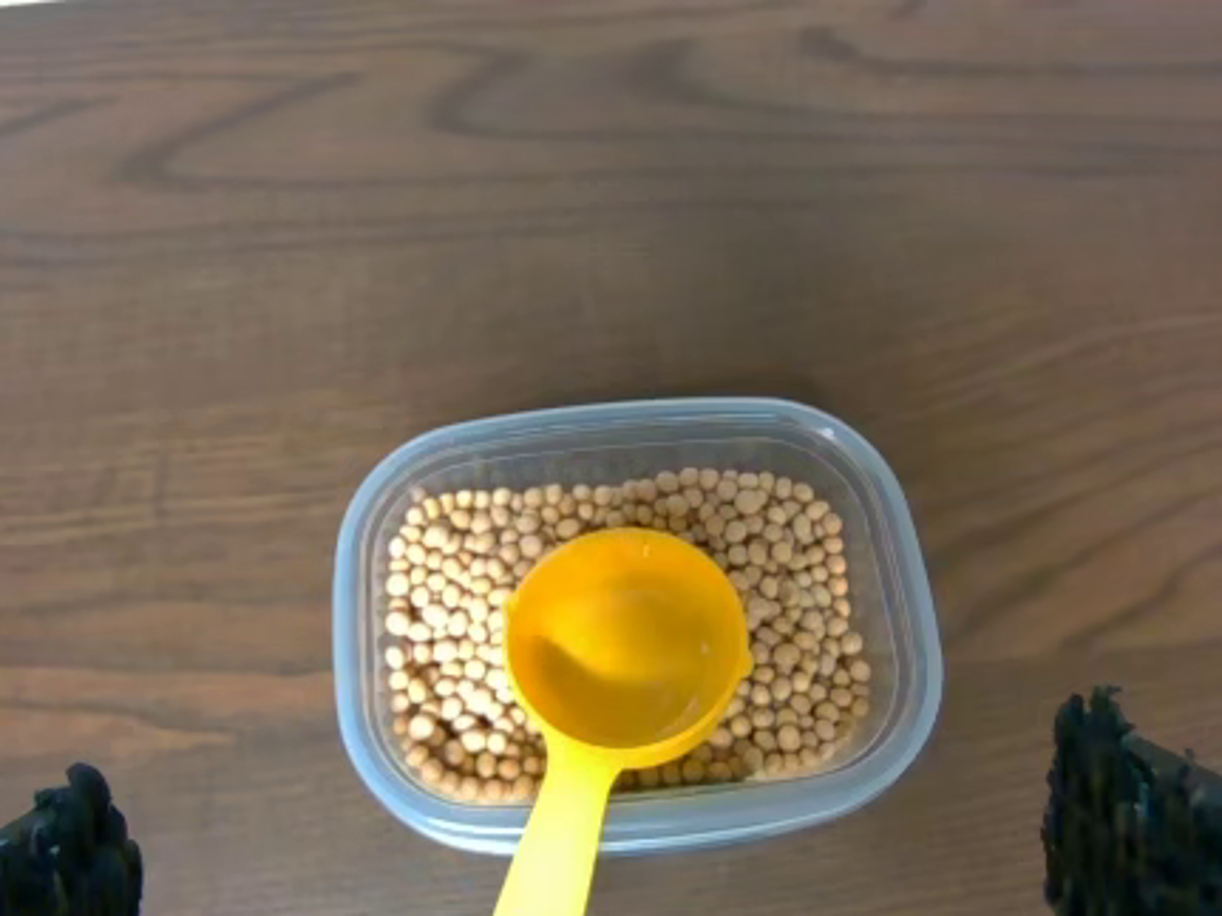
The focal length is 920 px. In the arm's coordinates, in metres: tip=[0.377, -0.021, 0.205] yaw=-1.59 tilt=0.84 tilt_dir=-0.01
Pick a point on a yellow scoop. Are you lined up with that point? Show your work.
Yellow scoop: pixel (630, 665)
Where the gripper would land if lowered vertically: (560, 878)
Error right in the image ≈ 0.019 m
Error up in the image ≈ 0.055 m
Image right, in the arm's axes = (cos(yaw), sin(yaw)) = (cos(-1.59), sin(-1.59)) = (-0.019, -1.000)
Image up, in the arm's axes = (-sin(yaw), cos(yaw)) = (1.000, -0.019)
Move = error right × image right + error up × image up = 0.019 × (-0.019, -1.000) + 0.055 × (1.000, -0.019) = (0.055, -0.020) m
Goal = tip + move = (0.377, -0.021) + (0.055, -0.020) = (0.432, -0.041) m
Distance to move = √(0.055² + (-0.020)²) = 0.059 m
Lined up (within 0.02 m)? 0.059 ≥ 0.02, so no
